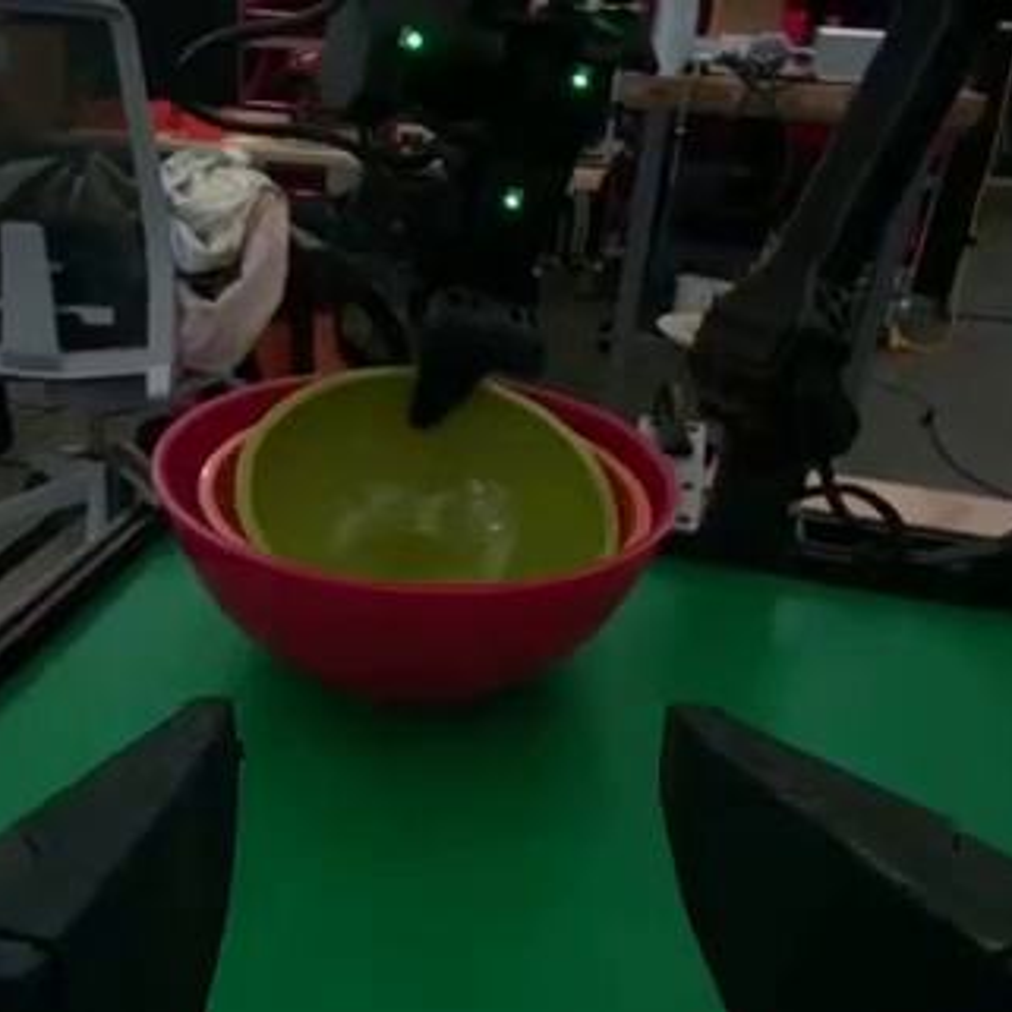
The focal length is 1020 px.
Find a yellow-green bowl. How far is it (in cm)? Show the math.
Location: (468, 502)
Endpoints: (238, 476), (603, 476)
Span in the image = 603 - 238 = 365 px
Real span ≈ 19.1 cm
Distance = focal length * real span / span in the image = 1020 * 19.1 / 365 = 53.4 cm
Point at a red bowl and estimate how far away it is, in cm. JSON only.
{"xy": [389, 641], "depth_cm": 43.9}
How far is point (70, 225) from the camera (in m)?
1.860
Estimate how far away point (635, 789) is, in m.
0.473
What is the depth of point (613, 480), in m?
0.535
